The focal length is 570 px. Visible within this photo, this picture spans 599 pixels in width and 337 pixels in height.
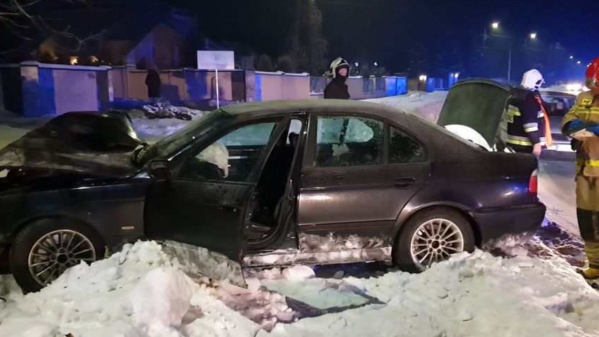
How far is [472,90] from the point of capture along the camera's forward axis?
8.46m

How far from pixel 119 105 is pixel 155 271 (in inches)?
881

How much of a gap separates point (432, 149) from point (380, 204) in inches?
28.3

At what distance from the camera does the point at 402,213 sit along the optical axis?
4877 millimetres

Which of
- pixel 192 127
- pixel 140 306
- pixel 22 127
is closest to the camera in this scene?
pixel 140 306

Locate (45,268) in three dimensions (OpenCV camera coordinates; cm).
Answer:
(-202, 80, 456)

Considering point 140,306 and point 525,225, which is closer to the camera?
point 140,306

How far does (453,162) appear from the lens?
16.5 feet

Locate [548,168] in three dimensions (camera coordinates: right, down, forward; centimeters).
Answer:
(499, -1, 1126)

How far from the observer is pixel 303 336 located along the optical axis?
3.76 meters

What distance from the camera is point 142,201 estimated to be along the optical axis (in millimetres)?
4532

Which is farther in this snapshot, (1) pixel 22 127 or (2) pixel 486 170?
(1) pixel 22 127

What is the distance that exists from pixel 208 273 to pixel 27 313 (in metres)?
1.27

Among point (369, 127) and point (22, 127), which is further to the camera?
point (22, 127)

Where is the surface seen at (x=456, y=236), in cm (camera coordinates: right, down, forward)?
(140, 61, 502)

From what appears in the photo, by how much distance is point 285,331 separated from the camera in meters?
3.81

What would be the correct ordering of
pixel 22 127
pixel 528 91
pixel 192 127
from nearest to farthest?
1. pixel 192 127
2. pixel 528 91
3. pixel 22 127

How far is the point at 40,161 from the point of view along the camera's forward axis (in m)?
4.58

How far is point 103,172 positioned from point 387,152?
2381 mm

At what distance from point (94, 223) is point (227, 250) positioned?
1.09 m

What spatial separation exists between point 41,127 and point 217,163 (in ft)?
5.93

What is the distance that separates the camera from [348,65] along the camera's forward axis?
9.20 metres

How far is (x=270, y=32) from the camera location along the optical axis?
52.6 metres
